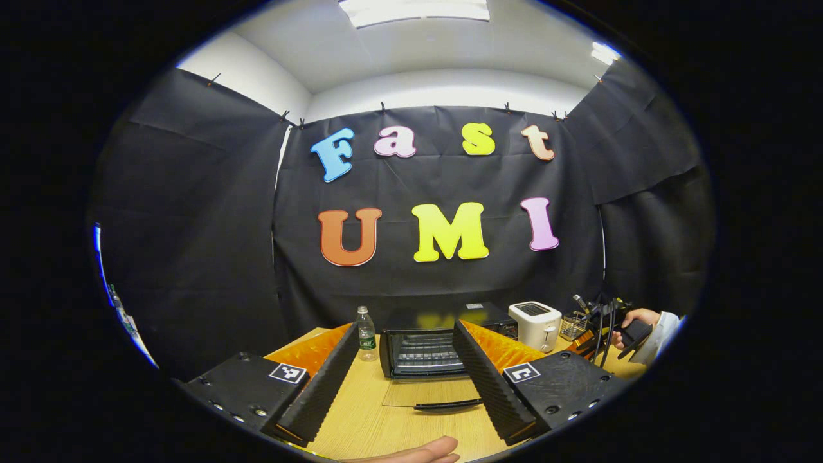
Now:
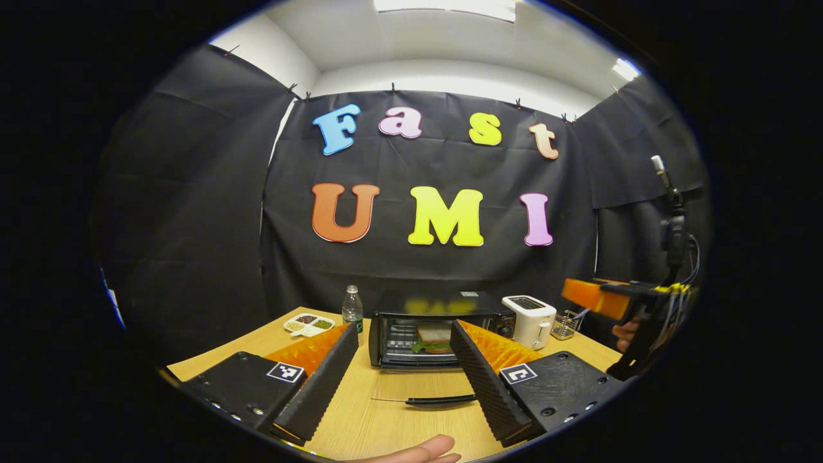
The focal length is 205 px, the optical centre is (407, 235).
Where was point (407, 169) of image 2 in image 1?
[407, 189]
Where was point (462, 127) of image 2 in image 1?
[455, 140]
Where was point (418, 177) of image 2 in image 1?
[418, 196]
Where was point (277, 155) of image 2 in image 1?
[280, 186]
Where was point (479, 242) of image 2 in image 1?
[485, 253]
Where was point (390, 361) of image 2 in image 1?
[402, 372]
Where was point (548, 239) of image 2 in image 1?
[553, 242]
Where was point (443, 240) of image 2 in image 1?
[449, 255]
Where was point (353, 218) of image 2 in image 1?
[360, 242]
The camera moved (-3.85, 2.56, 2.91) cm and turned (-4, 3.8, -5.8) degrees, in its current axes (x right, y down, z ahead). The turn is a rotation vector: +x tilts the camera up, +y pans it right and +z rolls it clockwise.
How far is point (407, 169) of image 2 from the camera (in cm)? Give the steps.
In image 1: (407, 189)
Lens distortion: too large to triangulate
Depth by eye ≈ 87.9 cm
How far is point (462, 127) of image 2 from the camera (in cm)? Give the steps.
In image 1: (455, 140)
Lens distortion: too large to triangulate
Depth by eye ≈ 90.6 cm
